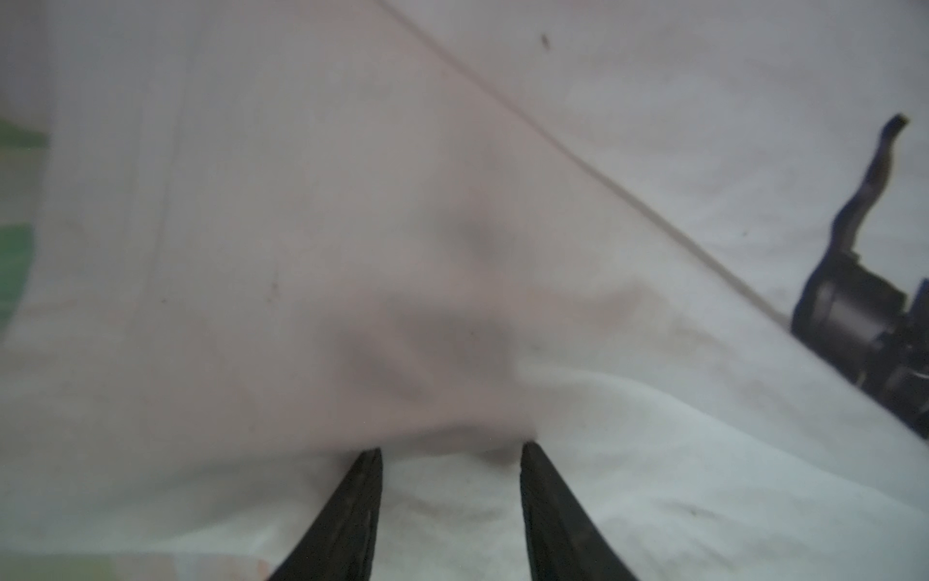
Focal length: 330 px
left or right the cloth at (x=334, y=267) - left
gripper advance to level with the cloth at (x=334, y=267) - 1.6 centimetres
Gripper-view vertical move to the cloth at (x=334, y=267) - up
